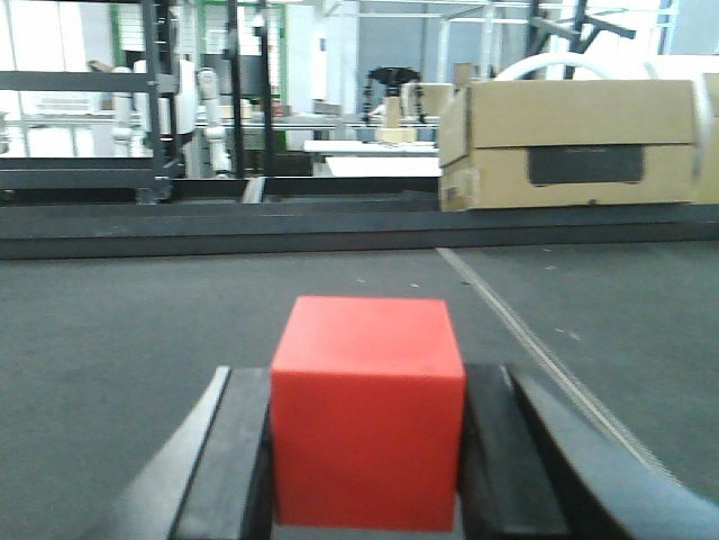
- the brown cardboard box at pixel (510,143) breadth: 23.9 centimeters
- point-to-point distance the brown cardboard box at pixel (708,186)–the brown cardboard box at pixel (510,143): 46.8 centimeters
